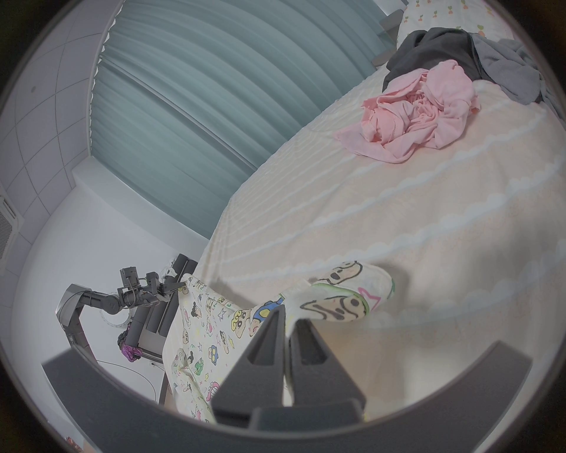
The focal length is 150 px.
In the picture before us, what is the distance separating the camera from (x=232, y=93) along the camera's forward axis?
3.017 ft

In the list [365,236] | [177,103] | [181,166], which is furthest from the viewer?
[181,166]

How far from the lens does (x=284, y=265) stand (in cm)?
26.9

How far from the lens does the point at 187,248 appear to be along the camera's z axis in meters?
2.148

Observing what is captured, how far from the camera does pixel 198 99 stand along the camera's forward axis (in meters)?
0.944

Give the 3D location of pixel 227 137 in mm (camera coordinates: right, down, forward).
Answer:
(-494, -797, 1208)

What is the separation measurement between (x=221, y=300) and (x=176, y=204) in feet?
7.189

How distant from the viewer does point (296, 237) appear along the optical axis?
11.42 inches

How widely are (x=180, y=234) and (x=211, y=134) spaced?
65.19 inches

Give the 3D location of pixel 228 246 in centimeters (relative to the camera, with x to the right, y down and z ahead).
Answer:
(-22.8, 8.2, 62.1)

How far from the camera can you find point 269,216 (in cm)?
45.3

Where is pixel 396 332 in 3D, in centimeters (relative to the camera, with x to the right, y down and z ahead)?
(9.7, 9.0, 9.5)

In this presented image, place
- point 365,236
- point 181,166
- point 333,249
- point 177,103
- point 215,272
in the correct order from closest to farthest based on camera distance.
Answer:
point 365,236, point 333,249, point 215,272, point 177,103, point 181,166

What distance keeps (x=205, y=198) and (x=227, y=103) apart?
45.11 inches

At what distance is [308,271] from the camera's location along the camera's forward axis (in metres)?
0.218

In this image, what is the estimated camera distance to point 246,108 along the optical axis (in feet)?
3.321

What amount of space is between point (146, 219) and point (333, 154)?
2.603 m

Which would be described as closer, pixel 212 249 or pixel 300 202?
pixel 300 202

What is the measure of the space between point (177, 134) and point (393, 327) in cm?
185.2

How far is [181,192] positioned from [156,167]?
17.80 inches

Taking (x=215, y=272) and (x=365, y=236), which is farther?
(x=215, y=272)

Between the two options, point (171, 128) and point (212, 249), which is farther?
point (171, 128)

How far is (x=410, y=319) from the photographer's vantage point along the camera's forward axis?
92 millimetres
